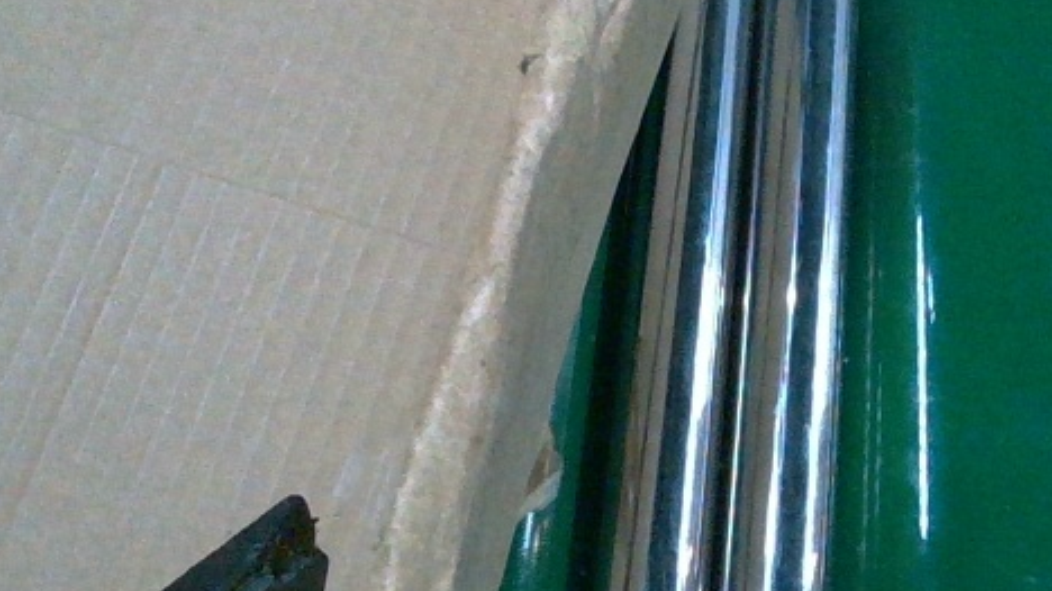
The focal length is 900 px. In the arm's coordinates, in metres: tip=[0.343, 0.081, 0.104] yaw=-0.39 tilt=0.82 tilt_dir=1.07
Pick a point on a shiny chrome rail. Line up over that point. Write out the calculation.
Shiny chrome rail: pixel (763, 333)
Where the gripper would land: (573, 564)
Gap right in the image ~ 0.058 m
Gap up in the image ~ 0.071 m
Image right, in the arm's axes = (cos(yaw), sin(yaw)) = (cos(-0.39), sin(-0.39)) = (0.925, -0.380)
Image up, in the arm's axes = (-sin(yaw), cos(yaw)) = (0.380, 0.925)
Move = gap right * image right + gap up * image up = 0.058 * (0.925, -0.380) + 0.071 * (0.380, 0.925) = (0.081, 0.044) m
Goal = tip + move = (0.343, 0.081) + (0.081, 0.044) = (0.424, 0.125) m
Length of the move = sqrt(0.081**2 + 0.044**2) = 0.092 m
Lined up already (within 0.02 m)? 0.092 >= 0.02, so no
